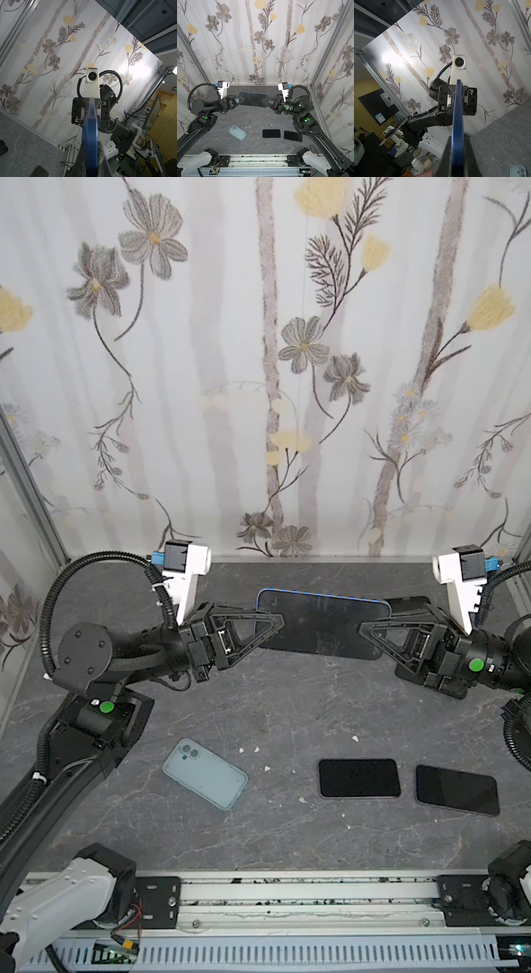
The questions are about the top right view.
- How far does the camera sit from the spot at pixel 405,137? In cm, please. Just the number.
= 47.7
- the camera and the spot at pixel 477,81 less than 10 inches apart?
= no
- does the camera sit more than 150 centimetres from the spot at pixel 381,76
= no
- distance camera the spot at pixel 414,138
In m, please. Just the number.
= 0.473
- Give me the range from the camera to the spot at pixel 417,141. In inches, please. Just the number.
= 19.2
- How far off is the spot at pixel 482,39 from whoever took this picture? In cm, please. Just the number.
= 66.6
